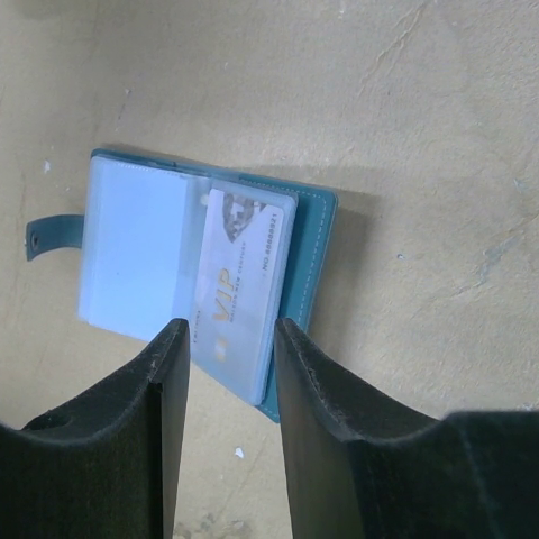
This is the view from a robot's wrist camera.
What is the depth gap between the gripper fingertips and the blue card holder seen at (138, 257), along the approach direction only?
9.3 centimetres
how much to nudge the hand left or right for the blue card holder
5.1 centimetres to the left
